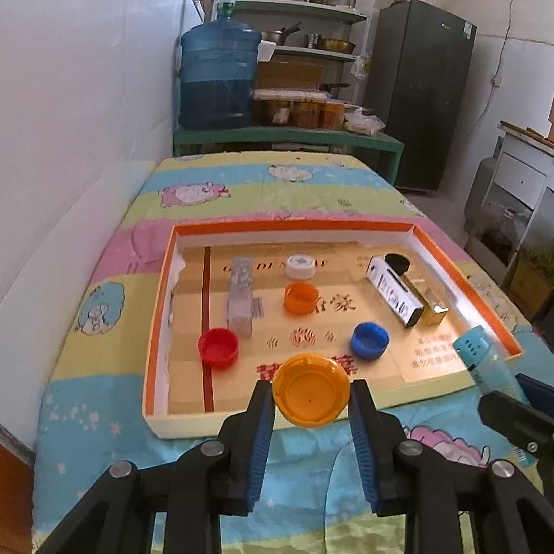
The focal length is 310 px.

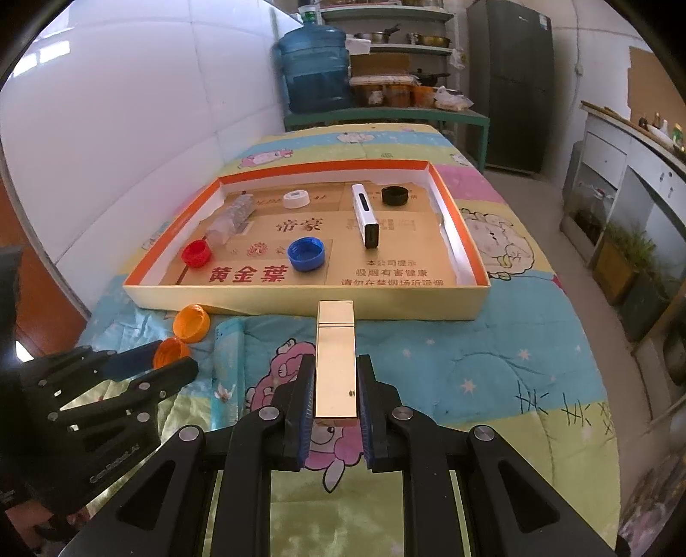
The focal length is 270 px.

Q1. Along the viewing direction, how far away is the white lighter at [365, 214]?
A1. 21.9 cm

